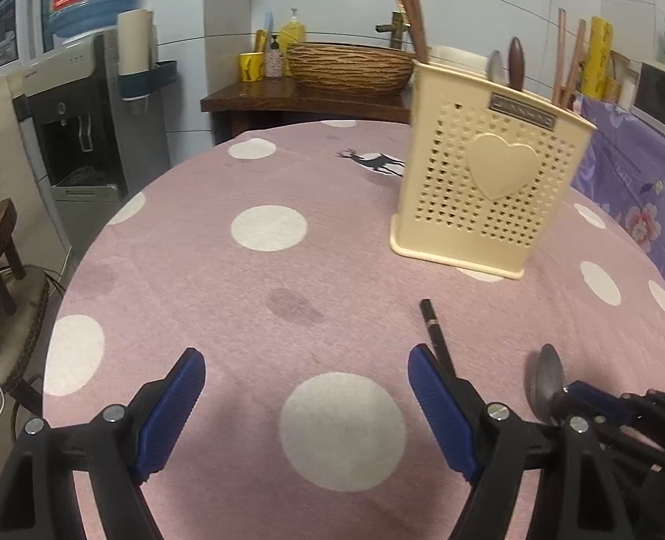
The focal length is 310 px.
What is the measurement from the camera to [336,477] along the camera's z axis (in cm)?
13.3

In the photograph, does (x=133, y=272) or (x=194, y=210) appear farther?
(x=194, y=210)

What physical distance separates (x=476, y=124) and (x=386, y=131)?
1.229 ft

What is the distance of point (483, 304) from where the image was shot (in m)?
0.23

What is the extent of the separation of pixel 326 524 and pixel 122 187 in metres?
0.88

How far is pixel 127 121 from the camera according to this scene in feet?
2.04

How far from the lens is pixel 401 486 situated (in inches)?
5.12

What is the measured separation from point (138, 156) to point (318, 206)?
71.3cm

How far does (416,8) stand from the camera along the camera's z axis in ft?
0.57

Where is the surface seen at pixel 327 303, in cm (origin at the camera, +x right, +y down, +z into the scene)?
(-0.3, 2.4, 21.9)

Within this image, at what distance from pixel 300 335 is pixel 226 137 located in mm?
855

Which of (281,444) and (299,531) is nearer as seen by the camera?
(299,531)

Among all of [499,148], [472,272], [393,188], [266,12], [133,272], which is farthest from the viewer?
[266,12]

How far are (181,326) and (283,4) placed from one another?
1.22 meters

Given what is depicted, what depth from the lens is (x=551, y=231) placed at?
1.076ft

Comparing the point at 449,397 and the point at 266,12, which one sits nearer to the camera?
the point at 449,397

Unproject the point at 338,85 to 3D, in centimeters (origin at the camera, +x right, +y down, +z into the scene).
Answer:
(2.5, -48.4, 71.9)

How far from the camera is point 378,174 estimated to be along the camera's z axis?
37.8 cm

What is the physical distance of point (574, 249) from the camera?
305 millimetres

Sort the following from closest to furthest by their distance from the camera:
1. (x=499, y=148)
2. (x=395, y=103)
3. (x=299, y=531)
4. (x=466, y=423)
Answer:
(x=466, y=423) < (x=299, y=531) < (x=499, y=148) < (x=395, y=103)

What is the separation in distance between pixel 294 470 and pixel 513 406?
0.463 ft

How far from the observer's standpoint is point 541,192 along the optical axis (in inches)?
7.78

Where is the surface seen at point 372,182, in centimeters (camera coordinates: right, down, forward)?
(4.9, -10.5, 36.2)
